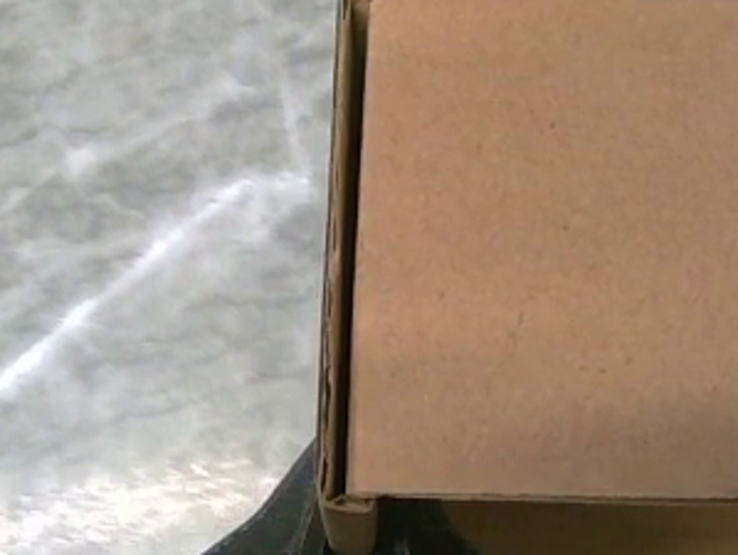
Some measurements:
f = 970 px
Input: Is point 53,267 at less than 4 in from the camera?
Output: No
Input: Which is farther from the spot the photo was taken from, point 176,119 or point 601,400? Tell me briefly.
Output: point 176,119
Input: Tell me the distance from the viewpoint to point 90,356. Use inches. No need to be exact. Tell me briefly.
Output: Looks like 8 in.
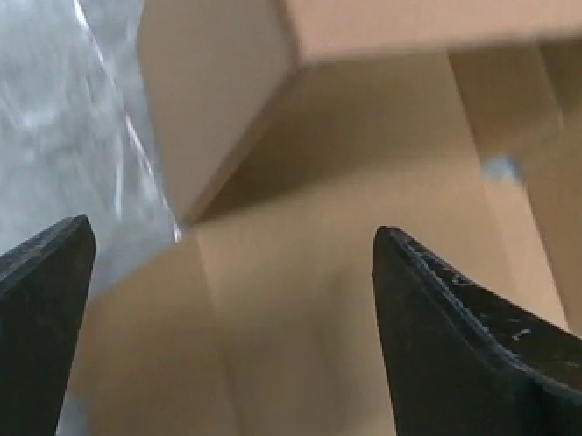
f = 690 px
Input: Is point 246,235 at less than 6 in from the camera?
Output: No
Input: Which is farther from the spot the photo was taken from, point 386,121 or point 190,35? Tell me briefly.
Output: point 386,121
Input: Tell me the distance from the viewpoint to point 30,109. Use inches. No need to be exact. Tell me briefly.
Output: Looks like 7 in.
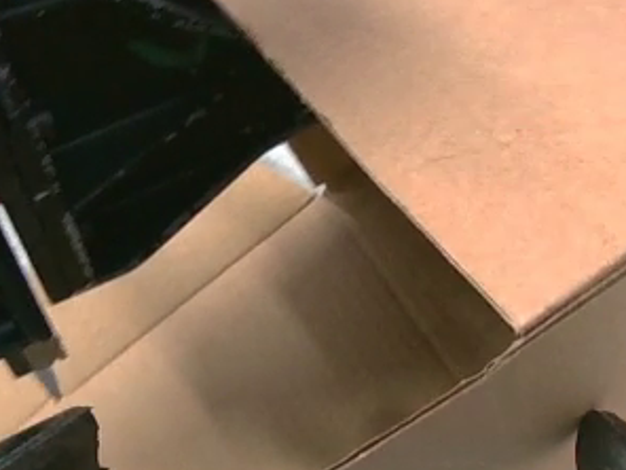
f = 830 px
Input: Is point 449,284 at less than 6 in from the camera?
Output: No
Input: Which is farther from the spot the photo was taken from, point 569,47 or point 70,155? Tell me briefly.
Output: point 70,155
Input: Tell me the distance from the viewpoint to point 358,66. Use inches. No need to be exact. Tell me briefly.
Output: Looks like 5 in.
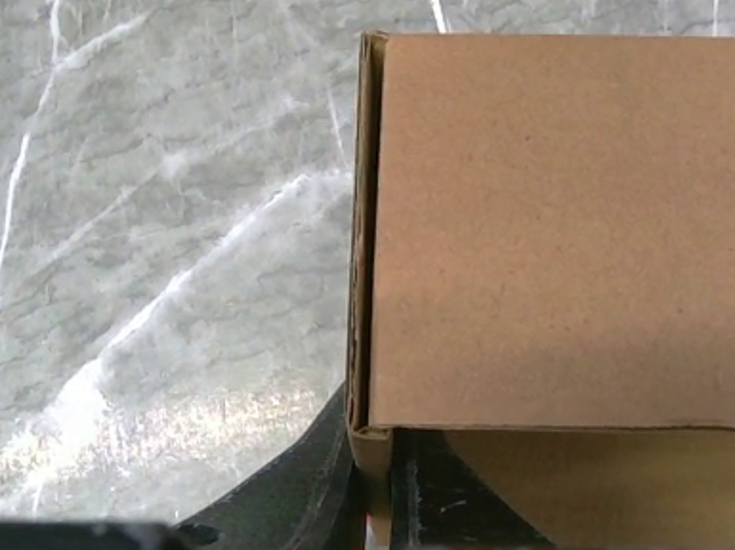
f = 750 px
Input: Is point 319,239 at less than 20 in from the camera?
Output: Yes
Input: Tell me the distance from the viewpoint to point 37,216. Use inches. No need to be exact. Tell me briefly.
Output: Looks like 8 in.
